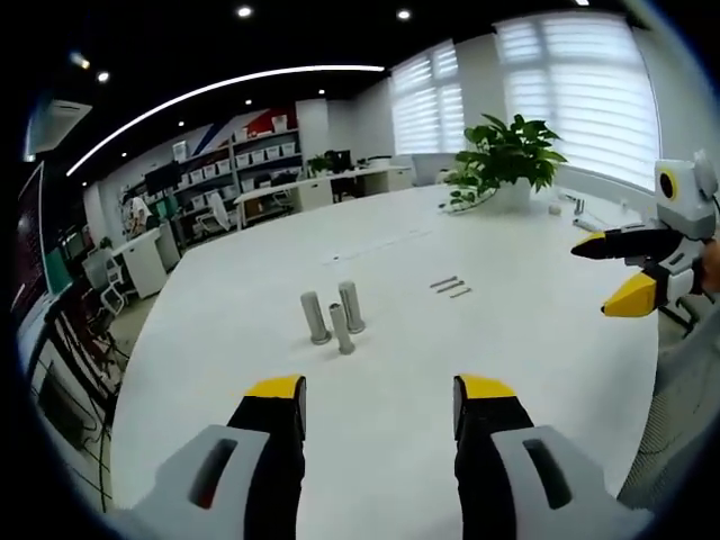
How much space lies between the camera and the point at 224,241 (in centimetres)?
79.0

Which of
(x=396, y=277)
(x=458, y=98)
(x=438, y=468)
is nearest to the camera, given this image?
(x=438, y=468)

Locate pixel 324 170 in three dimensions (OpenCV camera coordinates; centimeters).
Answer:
(-74.0, -152.6, 327.4)

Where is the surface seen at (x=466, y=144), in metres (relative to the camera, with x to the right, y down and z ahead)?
(1.251, -1.744, 2.734)

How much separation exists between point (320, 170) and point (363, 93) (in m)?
3.014

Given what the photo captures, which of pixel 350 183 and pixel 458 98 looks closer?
pixel 458 98

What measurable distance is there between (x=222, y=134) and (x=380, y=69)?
371.4 cm

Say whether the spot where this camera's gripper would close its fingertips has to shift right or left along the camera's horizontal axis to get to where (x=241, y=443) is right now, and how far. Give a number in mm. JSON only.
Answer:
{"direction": "left", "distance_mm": 43}

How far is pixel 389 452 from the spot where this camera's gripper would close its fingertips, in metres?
0.096

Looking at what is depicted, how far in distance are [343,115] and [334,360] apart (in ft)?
20.634

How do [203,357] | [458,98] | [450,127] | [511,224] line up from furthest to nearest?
[450,127] → [458,98] → [511,224] → [203,357]

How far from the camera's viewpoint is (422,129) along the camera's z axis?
3.387 m

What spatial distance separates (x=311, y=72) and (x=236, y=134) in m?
2.083

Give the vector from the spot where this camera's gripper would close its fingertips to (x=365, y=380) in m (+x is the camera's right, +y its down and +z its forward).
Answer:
(-0.013, 0.052, 0.110)

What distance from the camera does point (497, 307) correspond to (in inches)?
11.80

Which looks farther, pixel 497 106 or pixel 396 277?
pixel 497 106

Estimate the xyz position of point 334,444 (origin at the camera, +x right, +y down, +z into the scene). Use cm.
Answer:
(-3.4, 14.7, 16.3)

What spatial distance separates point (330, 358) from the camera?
0.846 ft

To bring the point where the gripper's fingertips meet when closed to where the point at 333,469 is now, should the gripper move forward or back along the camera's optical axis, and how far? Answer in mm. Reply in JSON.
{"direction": "forward", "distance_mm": 25}

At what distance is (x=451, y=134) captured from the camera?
2896 mm

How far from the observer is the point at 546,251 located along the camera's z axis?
1.434ft

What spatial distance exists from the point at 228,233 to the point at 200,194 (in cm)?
159.0

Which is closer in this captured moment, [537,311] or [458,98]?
[537,311]

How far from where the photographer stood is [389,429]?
174 mm

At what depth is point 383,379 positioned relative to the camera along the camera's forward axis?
0.225 m

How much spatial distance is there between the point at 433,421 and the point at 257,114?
6133 mm

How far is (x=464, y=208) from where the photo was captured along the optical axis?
0.765 meters
